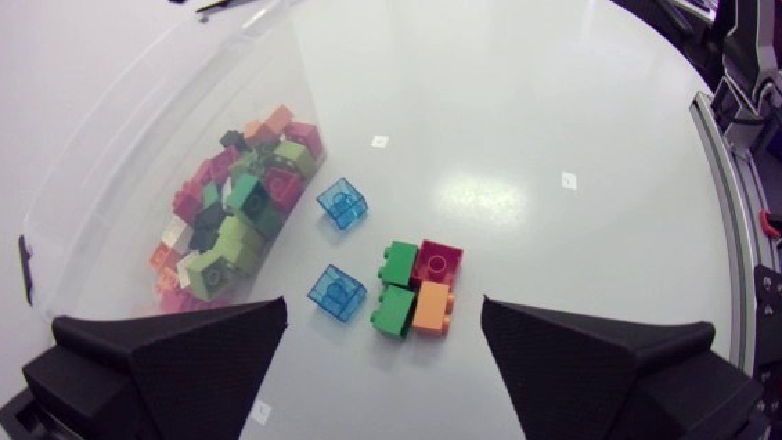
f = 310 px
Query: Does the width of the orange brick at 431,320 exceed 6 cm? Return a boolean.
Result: false
